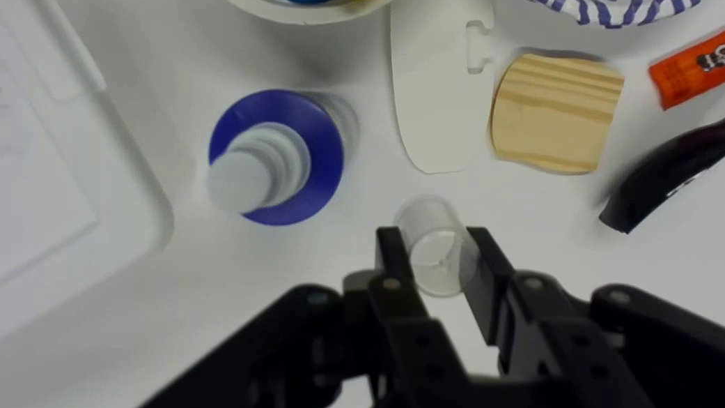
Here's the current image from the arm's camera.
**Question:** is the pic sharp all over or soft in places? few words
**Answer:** Soft in places, gripper is blurry

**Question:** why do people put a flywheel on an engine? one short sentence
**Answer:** It stores rotational energy to smooth out the engine's speed.

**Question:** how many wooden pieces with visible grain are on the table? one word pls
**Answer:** One

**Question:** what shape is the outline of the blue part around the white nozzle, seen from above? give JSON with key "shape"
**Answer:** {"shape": "round"}

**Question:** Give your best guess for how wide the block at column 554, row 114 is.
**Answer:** About 7.1cm.

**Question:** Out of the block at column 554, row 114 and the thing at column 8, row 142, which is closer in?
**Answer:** The thing at column 8, row 142.

